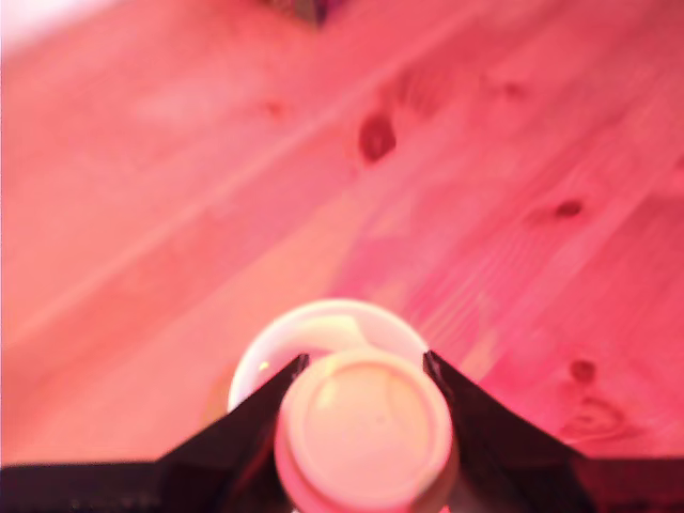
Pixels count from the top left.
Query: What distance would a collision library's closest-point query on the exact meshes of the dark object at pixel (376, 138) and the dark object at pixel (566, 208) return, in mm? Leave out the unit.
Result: 113
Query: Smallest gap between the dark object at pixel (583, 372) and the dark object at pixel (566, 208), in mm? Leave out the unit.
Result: 93
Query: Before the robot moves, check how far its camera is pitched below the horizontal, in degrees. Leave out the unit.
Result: 65
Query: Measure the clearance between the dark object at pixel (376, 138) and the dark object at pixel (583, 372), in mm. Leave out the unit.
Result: 171
